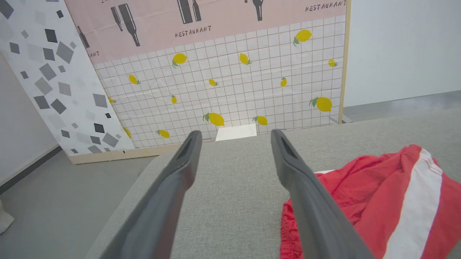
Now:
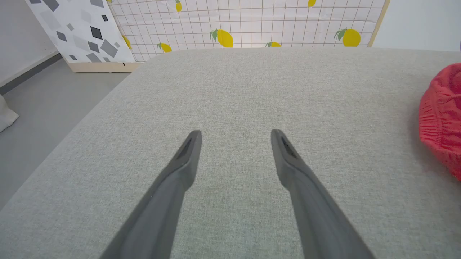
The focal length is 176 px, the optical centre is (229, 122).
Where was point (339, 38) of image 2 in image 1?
[313, 105]
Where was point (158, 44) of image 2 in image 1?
[157, 131]
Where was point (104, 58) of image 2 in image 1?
[105, 148]
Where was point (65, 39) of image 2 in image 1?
[68, 136]
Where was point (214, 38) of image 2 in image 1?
[207, 120]
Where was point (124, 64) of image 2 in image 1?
[123, 151]
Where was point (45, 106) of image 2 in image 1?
[43, 205]
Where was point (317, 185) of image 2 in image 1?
on the gripper
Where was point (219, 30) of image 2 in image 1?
[210, 113]
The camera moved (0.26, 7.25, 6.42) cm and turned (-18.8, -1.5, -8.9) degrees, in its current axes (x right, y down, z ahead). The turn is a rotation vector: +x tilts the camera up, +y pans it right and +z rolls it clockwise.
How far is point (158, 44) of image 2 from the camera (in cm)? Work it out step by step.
Same point in image 1: (157, 131)
Lens distortion: small
Without the rotation = (157, 131) rotated by (18.8, 1.5, 8.9) degrees = (163, 61)
Disparity in y = 61 − 44 = 17 px
Pixels from centre = 61 − 122 = -61 px
Depth = (focal length × move down − pixels from centre × move ahead) ÷ disparity = (176 × 7.25 − (-61) × 6.42) ÷ 17 = (1276 − (-391.62)) ÷ 17 = 1667.62 ÷ 17 = 98.1 cm
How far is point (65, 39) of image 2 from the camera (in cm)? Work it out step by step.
Same point in image 1: (68, 136)
Lens distortion: too large to triangulate
Estimated depth ≈ 106.3 cm
